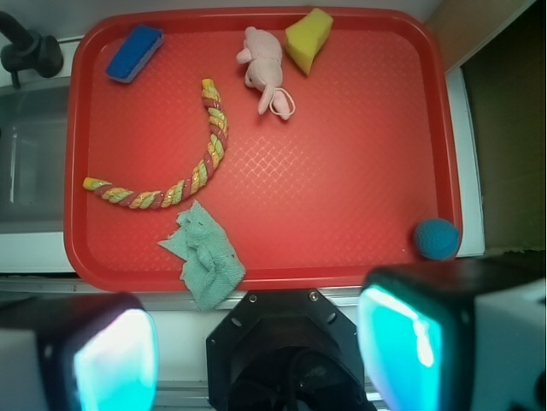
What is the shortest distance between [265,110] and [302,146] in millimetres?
55

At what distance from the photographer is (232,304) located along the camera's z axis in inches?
11.00

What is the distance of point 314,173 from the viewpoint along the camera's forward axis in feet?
0.97

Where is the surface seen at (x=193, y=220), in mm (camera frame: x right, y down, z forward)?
(-66, 11, 282)

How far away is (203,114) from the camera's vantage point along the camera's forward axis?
0.30 m

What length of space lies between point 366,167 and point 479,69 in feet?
0.58

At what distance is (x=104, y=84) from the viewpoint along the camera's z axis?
0.30 m

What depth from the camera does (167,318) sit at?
0.28 m

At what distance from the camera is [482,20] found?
0.24 meters

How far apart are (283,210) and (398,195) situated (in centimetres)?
12.4

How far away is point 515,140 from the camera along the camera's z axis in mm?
259

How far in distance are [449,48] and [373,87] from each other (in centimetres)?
9.7

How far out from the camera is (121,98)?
0.30m

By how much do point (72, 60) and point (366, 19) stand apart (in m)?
0.34

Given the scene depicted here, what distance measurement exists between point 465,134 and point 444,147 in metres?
0.04

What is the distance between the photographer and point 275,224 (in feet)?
0.95

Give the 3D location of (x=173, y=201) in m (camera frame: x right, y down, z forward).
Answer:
(-0.087, -0.008, 0.286)

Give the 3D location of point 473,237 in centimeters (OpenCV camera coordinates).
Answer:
(23.4, 3.1, 29.6)
